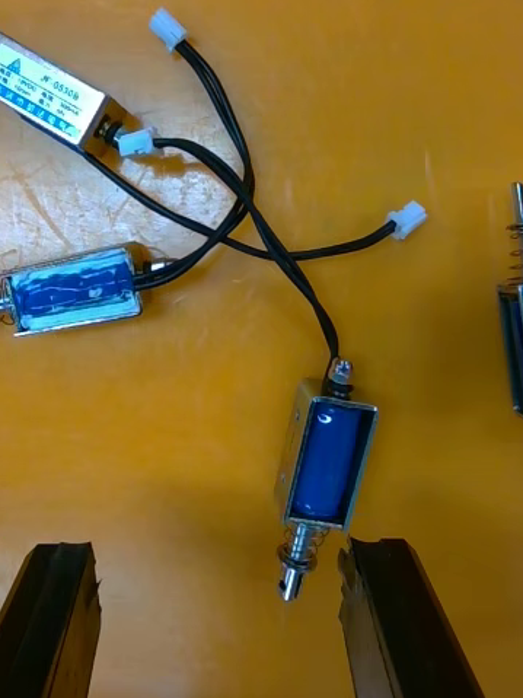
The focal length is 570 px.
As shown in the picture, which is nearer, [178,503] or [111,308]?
[111,308]

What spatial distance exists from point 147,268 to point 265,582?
0.083 meters

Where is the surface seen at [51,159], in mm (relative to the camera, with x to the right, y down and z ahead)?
(-51, -46, 132)

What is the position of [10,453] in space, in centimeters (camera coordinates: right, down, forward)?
(-6.4, 2.7, 14.5)

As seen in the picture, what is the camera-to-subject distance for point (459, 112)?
12.9 centimetres

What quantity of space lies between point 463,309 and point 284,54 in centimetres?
7.3

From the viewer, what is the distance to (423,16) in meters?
0.125

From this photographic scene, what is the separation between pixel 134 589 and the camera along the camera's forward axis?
0.150 meters

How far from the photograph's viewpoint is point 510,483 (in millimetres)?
143

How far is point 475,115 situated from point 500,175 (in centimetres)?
1.5

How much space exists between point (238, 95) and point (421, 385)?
8.1 centimetres

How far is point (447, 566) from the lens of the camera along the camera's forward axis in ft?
0.482

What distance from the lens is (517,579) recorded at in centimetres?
14.7

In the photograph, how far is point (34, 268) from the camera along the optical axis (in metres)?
0.122

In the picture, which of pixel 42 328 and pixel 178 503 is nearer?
pixel 42 328

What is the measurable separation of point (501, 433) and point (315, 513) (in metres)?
0.049

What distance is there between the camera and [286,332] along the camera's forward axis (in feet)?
0.453

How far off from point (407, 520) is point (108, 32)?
0.138m

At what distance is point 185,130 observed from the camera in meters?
0.131

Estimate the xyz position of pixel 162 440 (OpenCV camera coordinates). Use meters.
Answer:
(-0.025, 0.022, 0.143)
